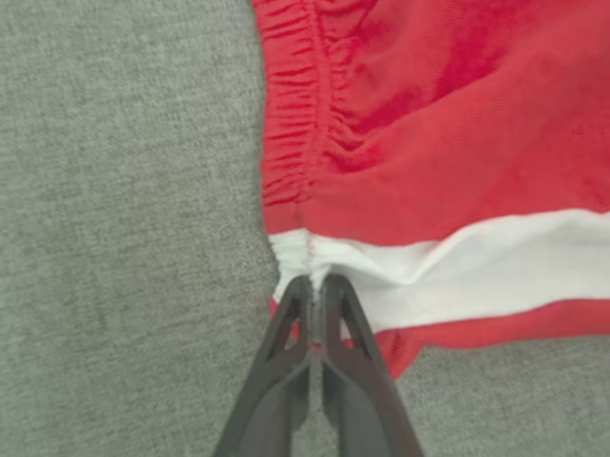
Are the camera and the surface at (219, 104) separated by more than 20 cm?
No.

Which one's further back, the surface at (561, 204) or the surface at (3, 379)?
The surface at (561, 204).

I'd like the distance from the camera to the surface at (335, 68).
Roughly 11.8 cm.

How much distance separates the camera from the surface at (189, 169)?
Roughly 10.7 cm.

How far does the surface at (75, 93) lie from the point of view of this shot?
Roughly 10.8 cm.

